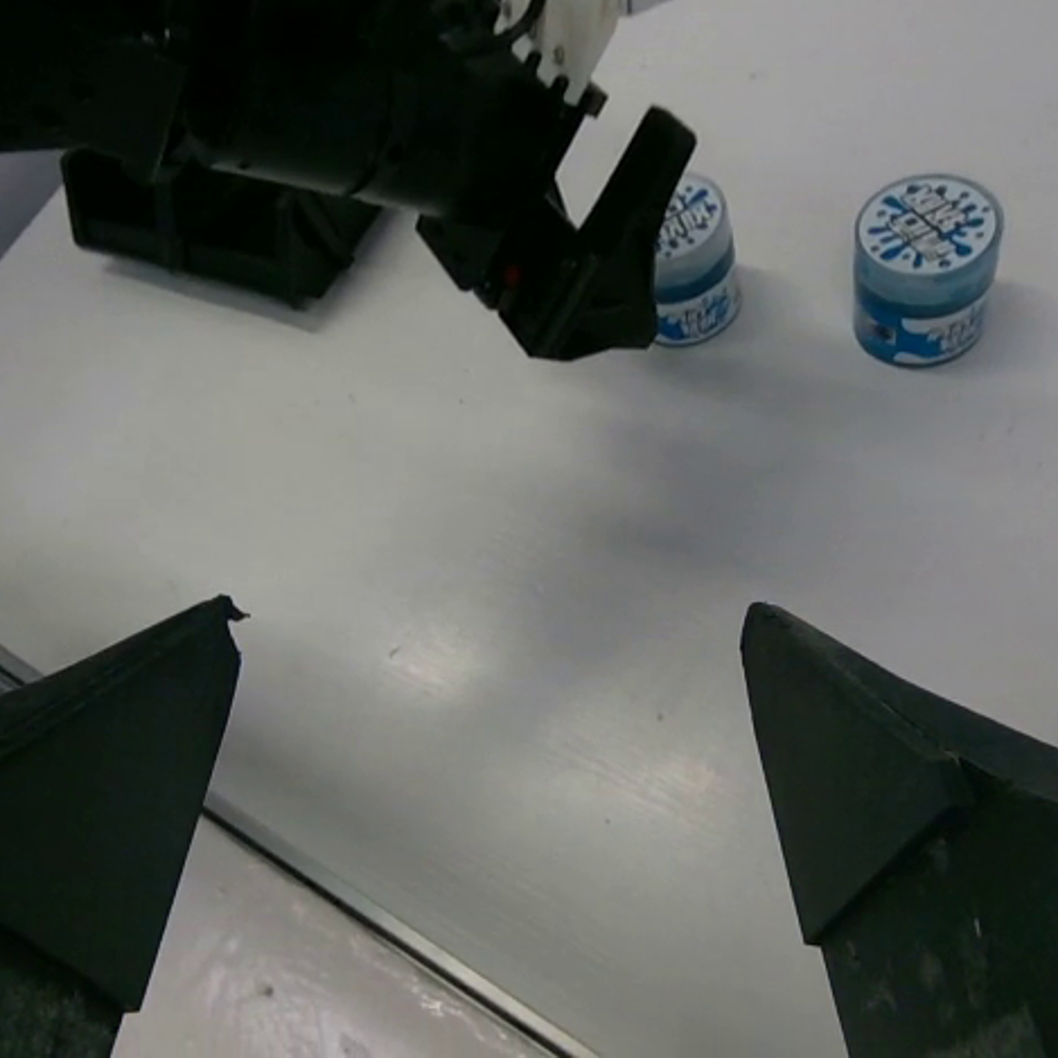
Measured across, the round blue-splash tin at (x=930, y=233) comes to 6 cm.
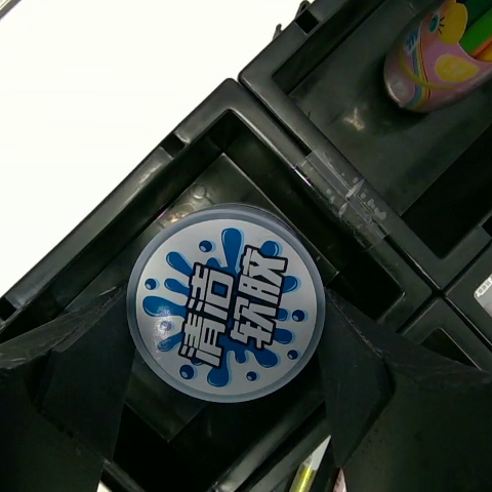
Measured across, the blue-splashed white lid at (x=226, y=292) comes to 6 cm.
